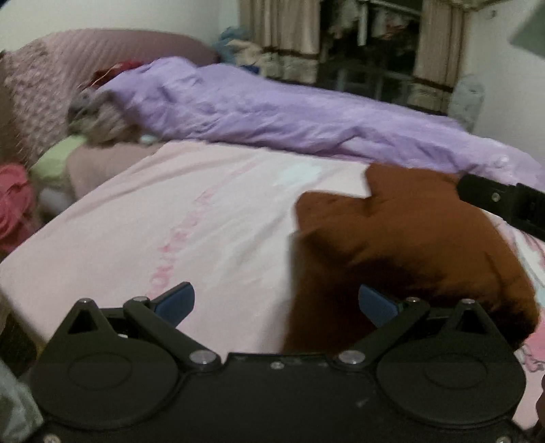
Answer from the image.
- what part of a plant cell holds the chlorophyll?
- the chloroplasts
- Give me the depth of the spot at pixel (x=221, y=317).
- About 0.25m.
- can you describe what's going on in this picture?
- a black two-fingered gripper is facing a brown piece of cloth on a bed with a pale floral sheet, with a purple blanket and curtains further back.
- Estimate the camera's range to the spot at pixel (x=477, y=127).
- About 1.81m.
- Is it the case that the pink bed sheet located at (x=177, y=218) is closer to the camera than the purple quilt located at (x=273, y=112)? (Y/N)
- Y.
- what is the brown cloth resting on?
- the brown cloth is on the bed, on top of a pale sheet with a flower pattern.
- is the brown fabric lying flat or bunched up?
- it's bunched up, with part of it standing up in a raised fold.
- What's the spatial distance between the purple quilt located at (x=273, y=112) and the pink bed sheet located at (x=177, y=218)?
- About 0.47m.
